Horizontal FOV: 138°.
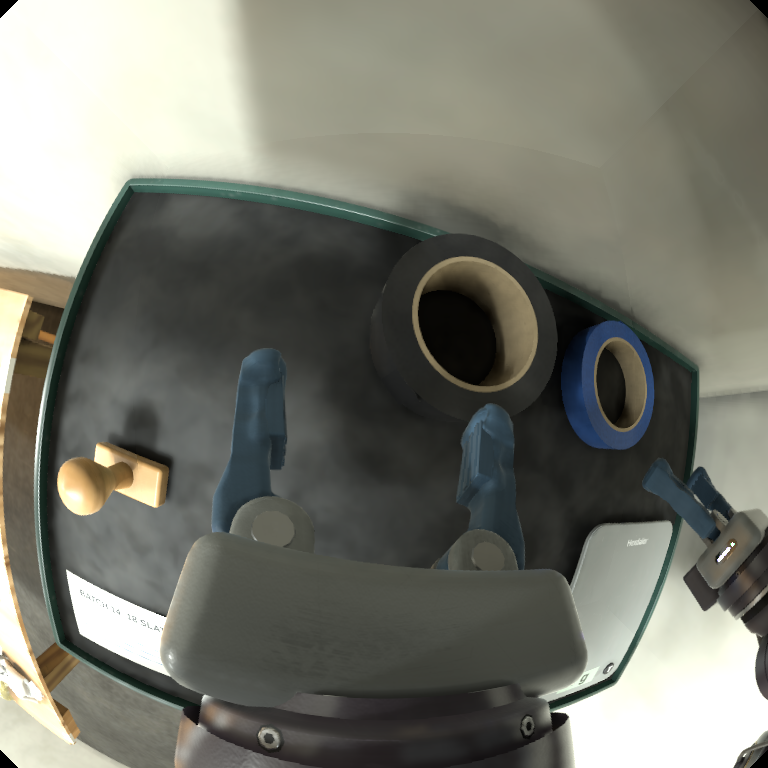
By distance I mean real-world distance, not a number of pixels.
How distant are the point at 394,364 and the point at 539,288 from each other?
0.112 m

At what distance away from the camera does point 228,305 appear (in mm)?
195

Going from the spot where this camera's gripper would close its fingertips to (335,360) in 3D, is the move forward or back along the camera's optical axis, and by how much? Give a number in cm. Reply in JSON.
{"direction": "forward", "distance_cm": 8.2}

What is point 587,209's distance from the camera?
0.152m

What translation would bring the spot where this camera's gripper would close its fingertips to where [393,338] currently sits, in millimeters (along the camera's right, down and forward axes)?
(6, -29, 41)

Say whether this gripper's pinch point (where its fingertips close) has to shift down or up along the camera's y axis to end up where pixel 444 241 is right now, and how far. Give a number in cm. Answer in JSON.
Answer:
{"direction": "up", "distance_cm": 9.1}

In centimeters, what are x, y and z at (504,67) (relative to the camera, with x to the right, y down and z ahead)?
(5.2, -13.7, 8.2)

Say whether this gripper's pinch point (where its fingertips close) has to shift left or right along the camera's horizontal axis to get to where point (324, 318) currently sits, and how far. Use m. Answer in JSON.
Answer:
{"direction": "left", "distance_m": 0.038}

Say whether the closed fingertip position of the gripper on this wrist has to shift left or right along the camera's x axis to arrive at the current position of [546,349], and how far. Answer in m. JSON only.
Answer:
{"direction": "right", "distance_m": 0.102}

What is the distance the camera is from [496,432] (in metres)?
0.110

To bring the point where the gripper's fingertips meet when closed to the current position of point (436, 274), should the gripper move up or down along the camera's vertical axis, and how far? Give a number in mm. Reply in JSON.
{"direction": "up", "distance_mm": 72}

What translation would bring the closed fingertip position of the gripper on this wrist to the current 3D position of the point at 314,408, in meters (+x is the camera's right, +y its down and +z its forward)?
(-0.043, 0.010, 0.076)

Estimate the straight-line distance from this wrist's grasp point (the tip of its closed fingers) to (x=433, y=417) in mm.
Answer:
83

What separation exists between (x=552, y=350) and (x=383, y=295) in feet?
0.364

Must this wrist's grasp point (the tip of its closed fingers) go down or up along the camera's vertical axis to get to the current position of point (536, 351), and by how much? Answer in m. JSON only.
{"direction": "up", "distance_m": 0.026}

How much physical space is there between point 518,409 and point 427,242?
0.363 ft

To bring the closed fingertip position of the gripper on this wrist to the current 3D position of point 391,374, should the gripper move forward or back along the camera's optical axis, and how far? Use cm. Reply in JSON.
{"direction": "forward", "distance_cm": 5.5}

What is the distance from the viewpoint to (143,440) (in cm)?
17.5

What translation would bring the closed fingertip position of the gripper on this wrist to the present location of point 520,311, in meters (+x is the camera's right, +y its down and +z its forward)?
(0.090, -0.053, 0.068)

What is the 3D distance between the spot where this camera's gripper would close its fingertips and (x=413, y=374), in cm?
4.5
